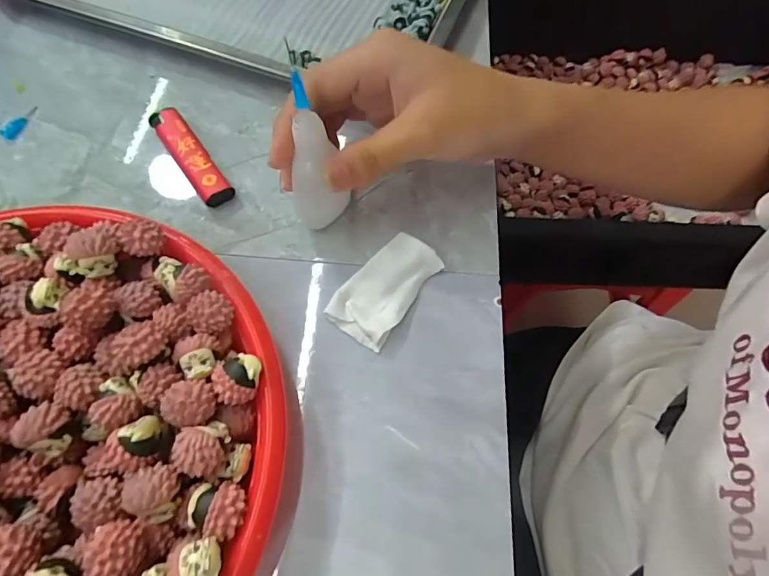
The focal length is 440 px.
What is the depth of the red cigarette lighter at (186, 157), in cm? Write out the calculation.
Edge pixels: (158, 110), (224, 203)
Physical span ≈ 6.9 cm
Apparent span = √((224 - 158)² + (203 - 110)²) = 114 px
Depth = focal length × physical span / apparent span = 440 × 6.9 / 114 = 26.6 cm
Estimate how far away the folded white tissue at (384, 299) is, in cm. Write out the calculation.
Edge pixels: (420, 240), (347, 334)
Physical span ≈ 6.4 cm
Apparent span = √((420 - 347)² + (334 - 240)²) = 119 px
Depth = focal length × physical span / apparent span = 440 × 6.4 / 119 = 23.7 cm
